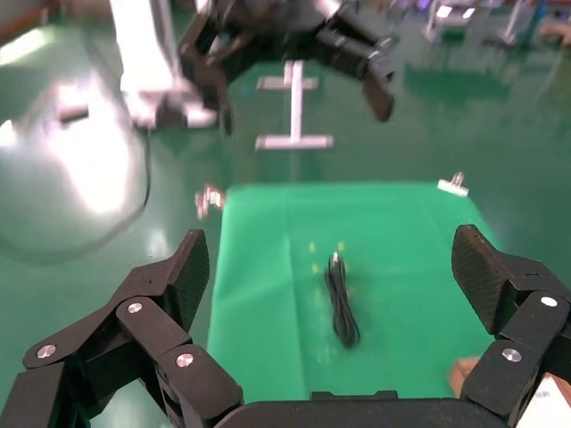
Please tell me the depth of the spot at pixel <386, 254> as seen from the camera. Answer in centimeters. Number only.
68.7

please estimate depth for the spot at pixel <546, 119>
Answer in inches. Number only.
47.7

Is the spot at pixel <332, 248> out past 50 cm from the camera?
Yes

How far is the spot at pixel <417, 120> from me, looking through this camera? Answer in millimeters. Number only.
1171

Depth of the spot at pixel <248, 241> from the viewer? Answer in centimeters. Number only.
70.4

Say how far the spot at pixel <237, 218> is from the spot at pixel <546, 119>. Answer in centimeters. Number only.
108.7

